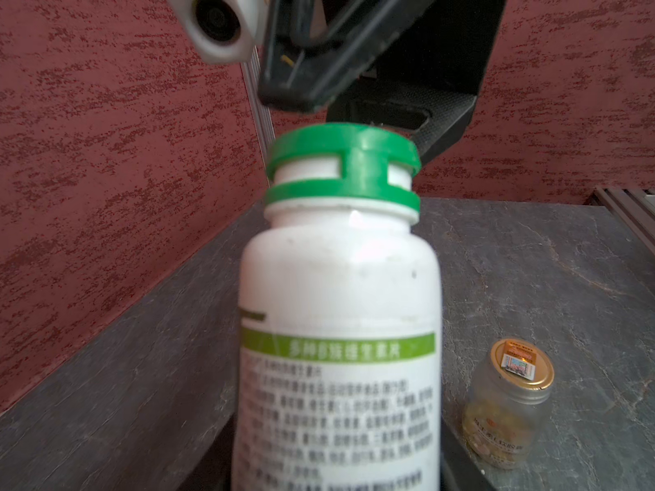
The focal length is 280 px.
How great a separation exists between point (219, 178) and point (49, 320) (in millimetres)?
357

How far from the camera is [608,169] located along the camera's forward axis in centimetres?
51.5

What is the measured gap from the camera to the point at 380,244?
5.4 centimetres

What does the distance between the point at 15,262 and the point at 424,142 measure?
1.515ft

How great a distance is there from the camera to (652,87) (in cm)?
43.9

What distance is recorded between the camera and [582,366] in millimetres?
271

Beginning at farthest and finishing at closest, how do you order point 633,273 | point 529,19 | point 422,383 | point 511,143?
point 511,143 → point 529,19 → point 633,273 → point 422,383

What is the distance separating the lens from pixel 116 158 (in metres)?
0.415

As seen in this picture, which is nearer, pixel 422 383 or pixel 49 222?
pixel 422 383

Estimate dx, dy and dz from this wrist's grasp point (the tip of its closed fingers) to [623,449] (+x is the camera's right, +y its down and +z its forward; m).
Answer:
(0.235, 0.102, 0.122)

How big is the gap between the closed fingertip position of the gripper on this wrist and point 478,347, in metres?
0.272

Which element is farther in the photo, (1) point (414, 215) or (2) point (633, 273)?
(2) point (633, 273)

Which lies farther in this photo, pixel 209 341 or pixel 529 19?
pixel 529 19

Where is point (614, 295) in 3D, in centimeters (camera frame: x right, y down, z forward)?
(35.4, 5.7, 33.4)

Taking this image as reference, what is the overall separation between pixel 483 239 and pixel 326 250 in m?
0.480

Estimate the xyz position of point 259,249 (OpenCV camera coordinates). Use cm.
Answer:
(-1.4, 0.1, 5.8)

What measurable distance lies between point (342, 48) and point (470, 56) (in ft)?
0.253

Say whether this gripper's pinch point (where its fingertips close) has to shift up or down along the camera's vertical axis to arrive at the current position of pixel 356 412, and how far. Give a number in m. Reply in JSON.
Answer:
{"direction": "up", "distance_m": 0.022}

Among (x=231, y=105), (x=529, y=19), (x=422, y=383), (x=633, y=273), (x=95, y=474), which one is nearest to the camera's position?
(x=422, y=383)

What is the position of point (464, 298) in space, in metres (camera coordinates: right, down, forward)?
(0.181, 0.066, 0.360)

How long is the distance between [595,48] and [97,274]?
33.31 inches

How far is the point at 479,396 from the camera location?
204mm

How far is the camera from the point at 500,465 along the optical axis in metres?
0.214

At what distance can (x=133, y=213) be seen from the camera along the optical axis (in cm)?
44.7

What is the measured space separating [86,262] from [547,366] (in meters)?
0.533

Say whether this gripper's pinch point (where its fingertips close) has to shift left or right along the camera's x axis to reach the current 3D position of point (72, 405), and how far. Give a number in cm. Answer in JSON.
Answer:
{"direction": "left", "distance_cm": 28.2}

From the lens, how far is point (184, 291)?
17.48 inches
